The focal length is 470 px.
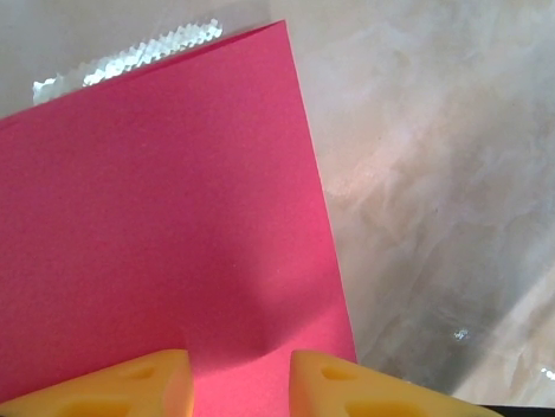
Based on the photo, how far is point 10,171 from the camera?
6.3 cm

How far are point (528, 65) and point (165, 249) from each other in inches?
4.81

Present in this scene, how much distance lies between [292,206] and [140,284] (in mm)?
35

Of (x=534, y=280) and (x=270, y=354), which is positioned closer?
(x=270, y=354)

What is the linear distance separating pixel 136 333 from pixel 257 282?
2.7 cm

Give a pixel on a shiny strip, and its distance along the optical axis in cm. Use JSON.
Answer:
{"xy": [129, 62], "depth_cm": 7.1}

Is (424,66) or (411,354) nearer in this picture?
(424,66)

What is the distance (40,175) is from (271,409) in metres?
0.08

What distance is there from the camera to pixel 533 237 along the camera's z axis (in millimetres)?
172

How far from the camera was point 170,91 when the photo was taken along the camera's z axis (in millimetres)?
75

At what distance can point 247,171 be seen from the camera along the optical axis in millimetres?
88

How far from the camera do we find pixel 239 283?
0.307 feet

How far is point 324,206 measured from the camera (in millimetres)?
104

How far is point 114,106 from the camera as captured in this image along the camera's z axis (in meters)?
0.07

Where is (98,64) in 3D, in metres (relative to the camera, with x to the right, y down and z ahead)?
(-0.027, -0.022, 0.068)

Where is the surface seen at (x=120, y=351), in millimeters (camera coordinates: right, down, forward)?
(-28, 25, 81)

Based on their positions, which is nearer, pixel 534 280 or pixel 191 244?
pixel 191 244

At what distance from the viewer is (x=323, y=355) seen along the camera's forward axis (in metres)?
0.09
